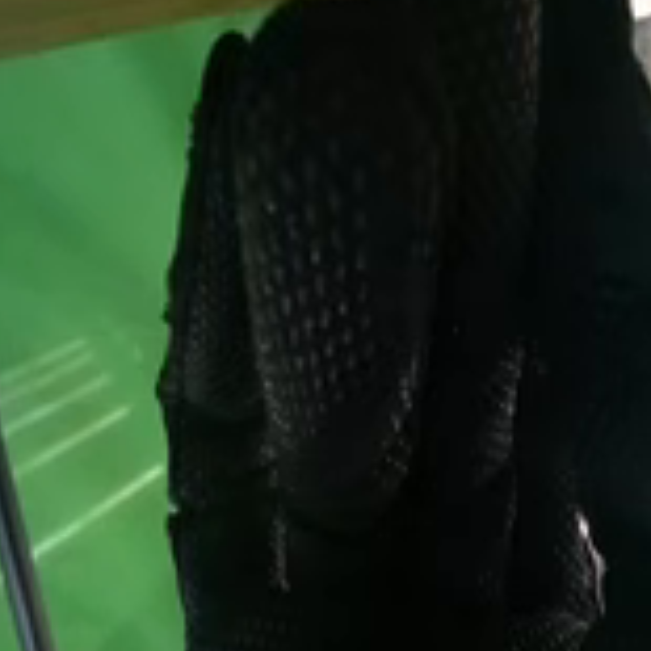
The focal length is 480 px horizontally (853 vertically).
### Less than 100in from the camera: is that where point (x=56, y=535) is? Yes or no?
yes

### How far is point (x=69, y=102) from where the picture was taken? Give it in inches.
43.6

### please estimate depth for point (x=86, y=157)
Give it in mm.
1128

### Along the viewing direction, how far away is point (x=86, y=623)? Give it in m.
1.174

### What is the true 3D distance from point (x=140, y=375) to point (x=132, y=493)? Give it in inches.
6.4

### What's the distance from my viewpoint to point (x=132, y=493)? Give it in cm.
120.1

